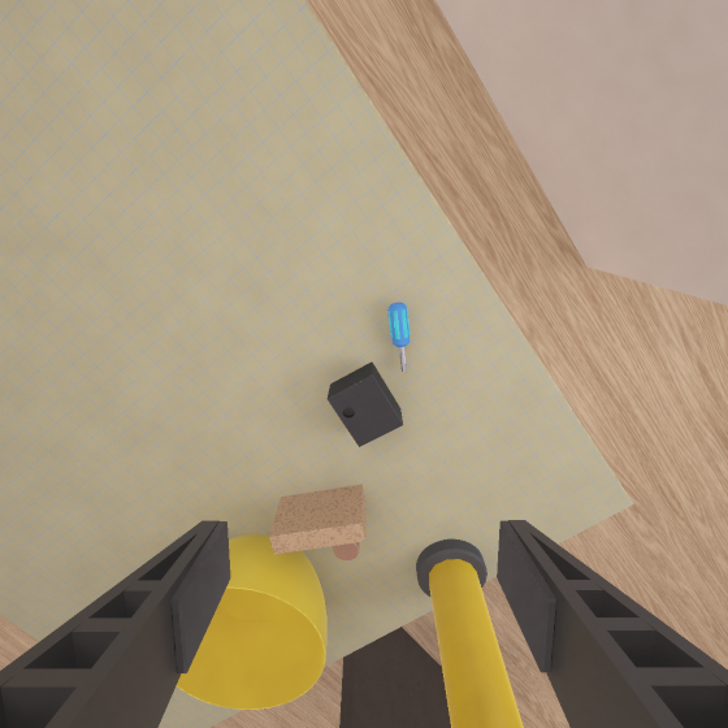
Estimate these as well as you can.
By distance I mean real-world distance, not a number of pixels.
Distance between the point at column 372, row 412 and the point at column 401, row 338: 8.2cm
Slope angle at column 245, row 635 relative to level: 68°
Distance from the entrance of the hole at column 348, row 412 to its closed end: 0.6cm
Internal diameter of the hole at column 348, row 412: 1.2cm
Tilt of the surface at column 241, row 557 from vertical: 9°
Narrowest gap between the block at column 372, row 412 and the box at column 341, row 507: 7.6cm
